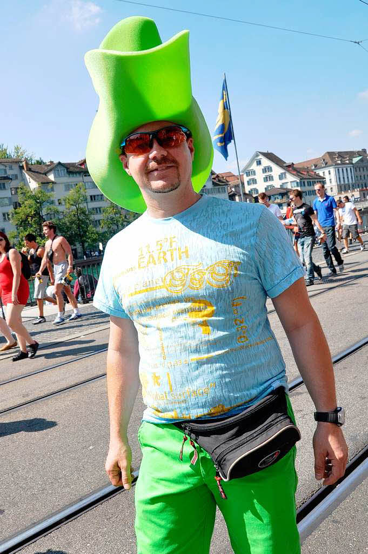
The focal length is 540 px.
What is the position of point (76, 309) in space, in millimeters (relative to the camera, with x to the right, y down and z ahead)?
(-2444, 731, 12242)

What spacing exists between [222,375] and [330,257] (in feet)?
37.9

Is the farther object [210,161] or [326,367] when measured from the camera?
[210,161]

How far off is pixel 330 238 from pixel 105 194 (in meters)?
11.1

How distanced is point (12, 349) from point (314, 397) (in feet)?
28.5

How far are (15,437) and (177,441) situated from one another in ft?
11.6

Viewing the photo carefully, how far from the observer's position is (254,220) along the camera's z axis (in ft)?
5.85

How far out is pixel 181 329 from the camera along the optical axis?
1.76m

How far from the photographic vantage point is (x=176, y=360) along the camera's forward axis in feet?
5.81

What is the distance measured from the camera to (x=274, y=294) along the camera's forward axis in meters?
1.78

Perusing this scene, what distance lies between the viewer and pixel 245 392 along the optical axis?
1730mm

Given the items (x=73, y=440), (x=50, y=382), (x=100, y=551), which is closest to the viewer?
(x=100, y=551)

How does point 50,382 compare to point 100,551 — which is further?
point 50,382

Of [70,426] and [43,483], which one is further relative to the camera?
[70,426]

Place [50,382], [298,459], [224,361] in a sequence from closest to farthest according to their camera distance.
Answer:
1. [224,361]
2. [298,459]
3. [50,382]

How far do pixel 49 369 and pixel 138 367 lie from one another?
221 inches

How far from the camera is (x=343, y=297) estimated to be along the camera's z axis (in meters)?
9.52

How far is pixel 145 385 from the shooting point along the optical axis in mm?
1900

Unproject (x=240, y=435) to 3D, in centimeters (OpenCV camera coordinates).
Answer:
(17, 49, 166)

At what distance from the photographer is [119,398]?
6.73ft

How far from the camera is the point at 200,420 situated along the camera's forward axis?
175 cm

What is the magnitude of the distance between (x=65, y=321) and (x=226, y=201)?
1057 centimetres

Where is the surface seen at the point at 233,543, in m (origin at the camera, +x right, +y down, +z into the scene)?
(0.16, 0.85, 1.73)
